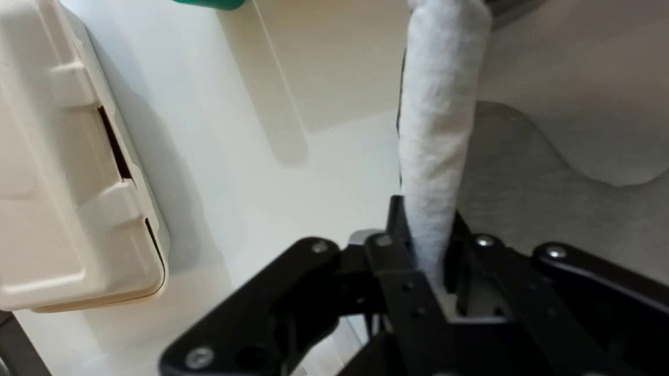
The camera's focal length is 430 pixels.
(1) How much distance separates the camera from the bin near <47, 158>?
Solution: About 27.7 cm
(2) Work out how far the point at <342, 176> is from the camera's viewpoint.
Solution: About 32.2 cm
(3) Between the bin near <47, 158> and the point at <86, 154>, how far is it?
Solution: About 2.2 cm
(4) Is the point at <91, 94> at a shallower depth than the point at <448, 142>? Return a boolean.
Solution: False
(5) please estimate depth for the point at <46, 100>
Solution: About 27.3 cm
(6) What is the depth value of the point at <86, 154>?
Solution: About 29.1 cm
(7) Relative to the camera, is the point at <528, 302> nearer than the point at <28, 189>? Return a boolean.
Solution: True
